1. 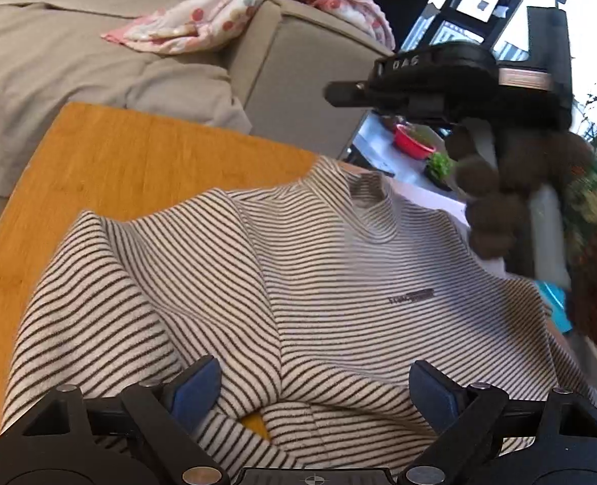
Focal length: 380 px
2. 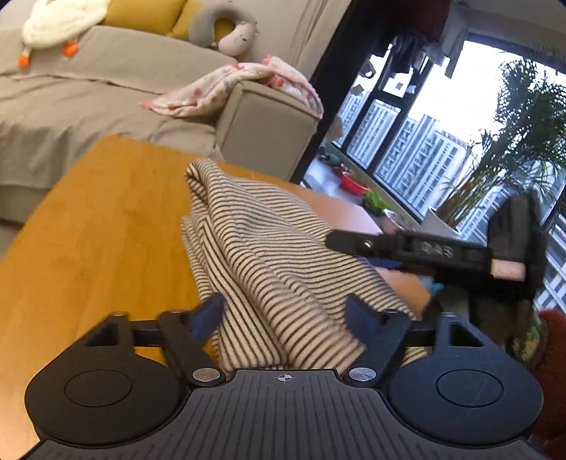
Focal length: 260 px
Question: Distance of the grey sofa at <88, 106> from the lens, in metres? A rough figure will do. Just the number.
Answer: 0.55

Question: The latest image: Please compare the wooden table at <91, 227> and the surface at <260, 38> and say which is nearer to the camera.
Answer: wooden table at <91, 227>

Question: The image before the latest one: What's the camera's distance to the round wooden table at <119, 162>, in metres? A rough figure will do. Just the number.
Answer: 0.24

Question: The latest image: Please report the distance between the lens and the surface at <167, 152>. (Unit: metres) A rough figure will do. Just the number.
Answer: 0.36

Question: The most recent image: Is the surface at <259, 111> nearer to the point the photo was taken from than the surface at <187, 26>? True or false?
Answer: true

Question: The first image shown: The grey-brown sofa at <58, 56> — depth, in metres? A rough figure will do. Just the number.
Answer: 0.50

